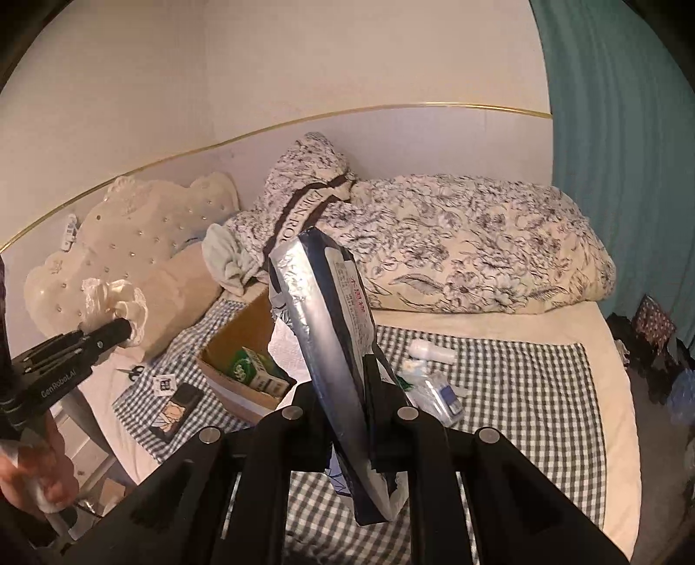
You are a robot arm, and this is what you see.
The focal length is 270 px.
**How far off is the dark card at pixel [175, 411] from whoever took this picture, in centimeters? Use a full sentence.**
The dark card at pixel [175, 411] sits 47.8 centimeters from the camera.

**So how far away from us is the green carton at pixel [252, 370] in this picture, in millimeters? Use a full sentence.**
Seen from the camera, the green carton at pixel [252, 370] lies at a depth of 444 millimeters.

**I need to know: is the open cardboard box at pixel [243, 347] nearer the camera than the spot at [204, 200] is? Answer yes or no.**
Yes

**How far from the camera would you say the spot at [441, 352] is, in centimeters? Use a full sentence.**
The estimated depth of the spot at [441, 352] from the camera is 52.4 centimeters.

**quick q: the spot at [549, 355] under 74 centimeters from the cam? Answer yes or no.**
Yes

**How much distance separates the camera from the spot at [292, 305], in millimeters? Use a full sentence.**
Looking through the camera, the spot at [292, 305] is about 81 millimeters away.

